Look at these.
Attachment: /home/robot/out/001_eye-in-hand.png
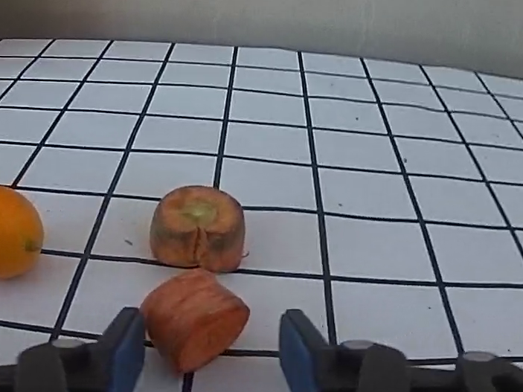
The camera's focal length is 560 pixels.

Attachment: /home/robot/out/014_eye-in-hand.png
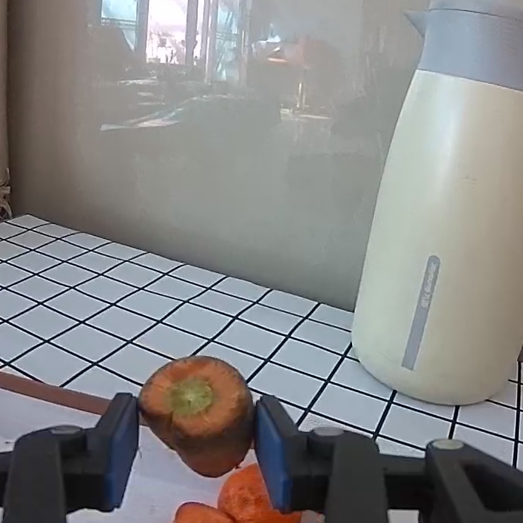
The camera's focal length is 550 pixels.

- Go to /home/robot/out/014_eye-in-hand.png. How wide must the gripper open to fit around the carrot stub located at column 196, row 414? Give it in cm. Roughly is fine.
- 3 centimeters.
